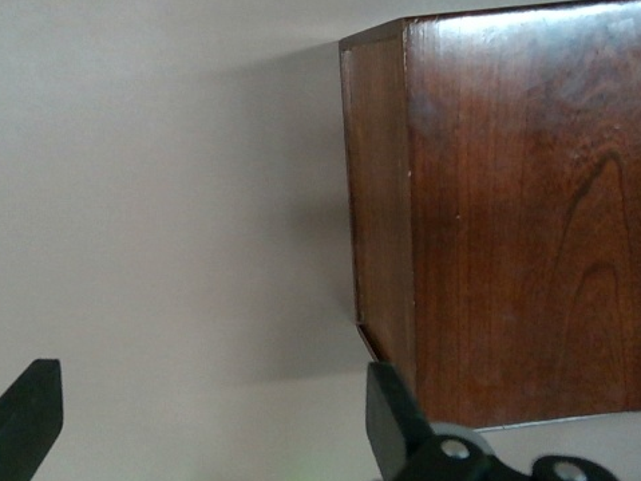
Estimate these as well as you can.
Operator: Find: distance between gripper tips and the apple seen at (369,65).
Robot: No apple in view, so I can't say.
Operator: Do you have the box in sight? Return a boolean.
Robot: true
